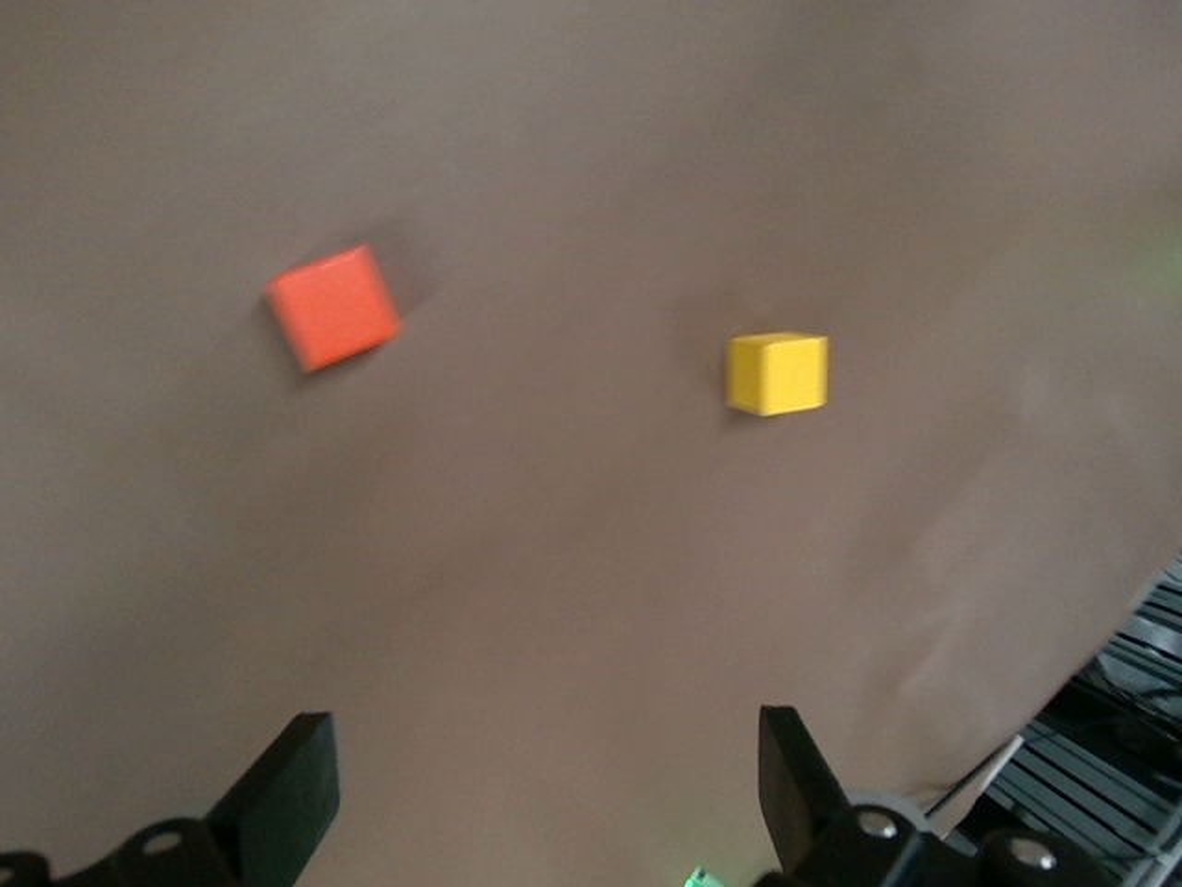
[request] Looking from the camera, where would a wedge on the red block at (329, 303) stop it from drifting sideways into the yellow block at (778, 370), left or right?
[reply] Right.
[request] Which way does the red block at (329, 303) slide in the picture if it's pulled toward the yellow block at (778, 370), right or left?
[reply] Right.
